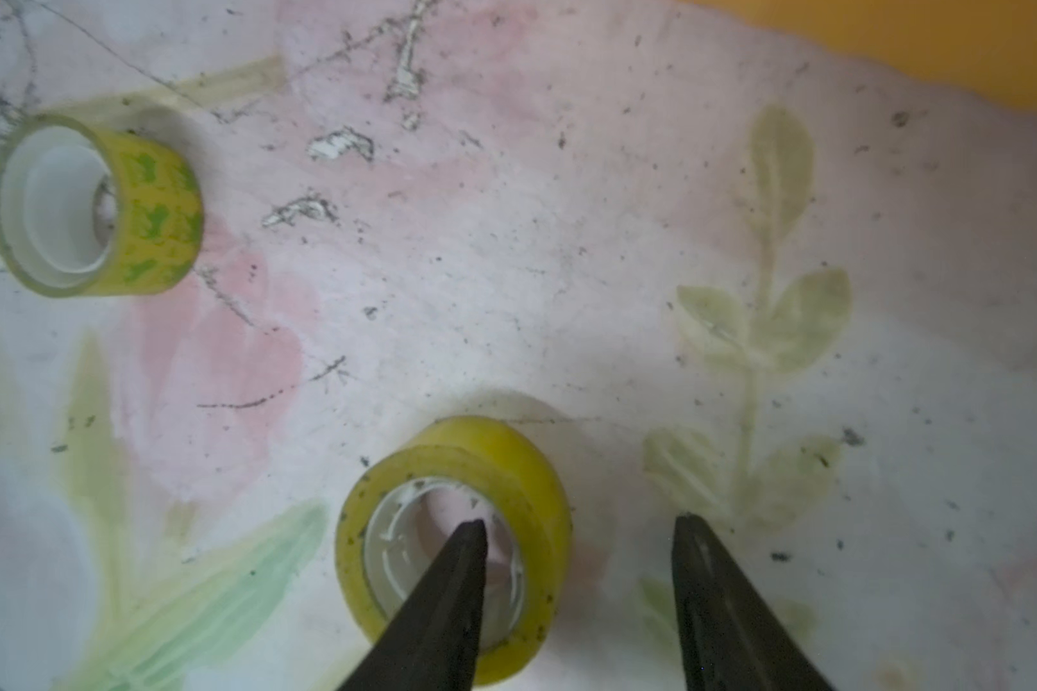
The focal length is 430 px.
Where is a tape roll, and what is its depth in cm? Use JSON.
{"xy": [95, 195], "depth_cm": 11.6}
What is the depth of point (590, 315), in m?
0.099
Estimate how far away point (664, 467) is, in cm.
9.8
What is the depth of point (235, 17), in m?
0.111
